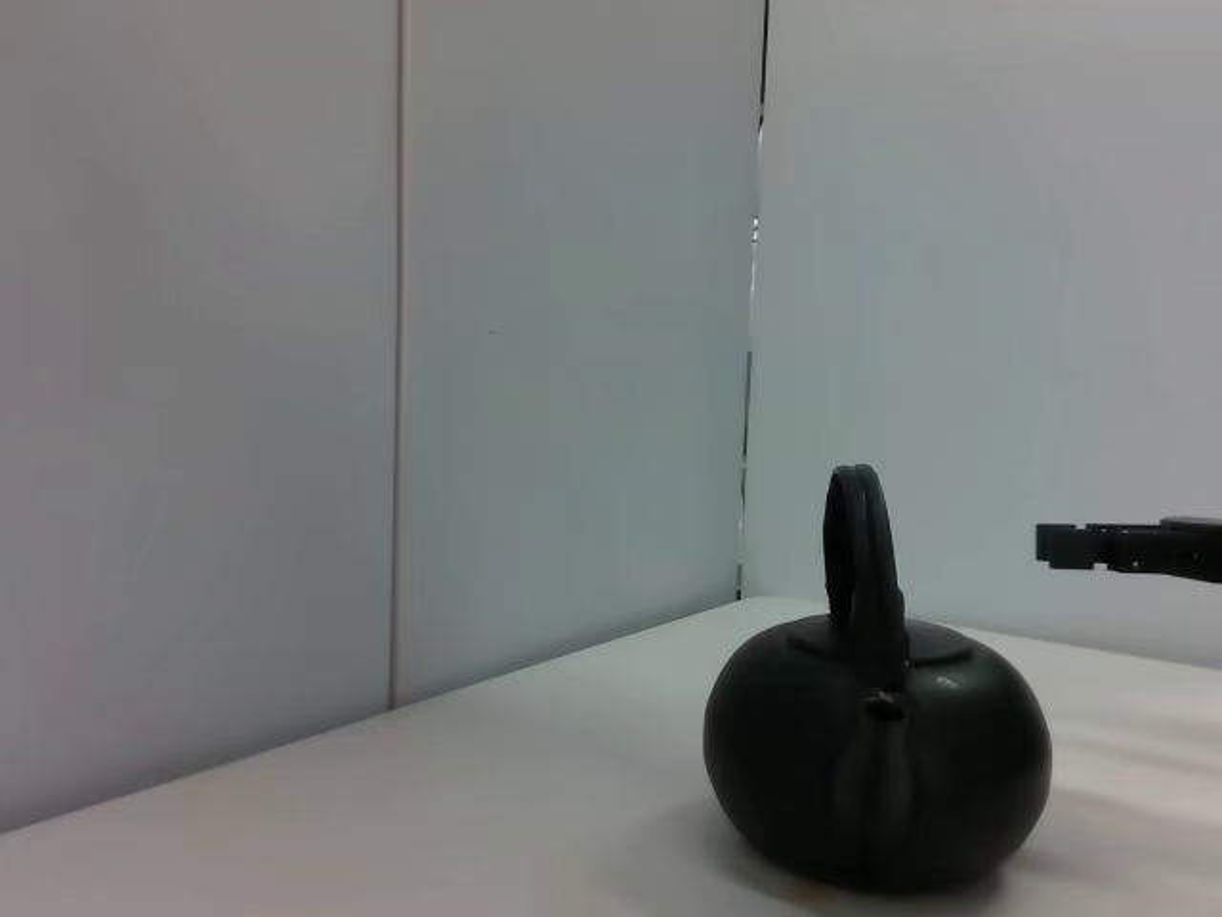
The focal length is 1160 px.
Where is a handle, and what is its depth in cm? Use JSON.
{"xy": [860, 558], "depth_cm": 43.0}
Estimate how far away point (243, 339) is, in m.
0.543
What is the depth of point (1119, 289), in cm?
78.2
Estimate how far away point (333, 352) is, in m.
0.586
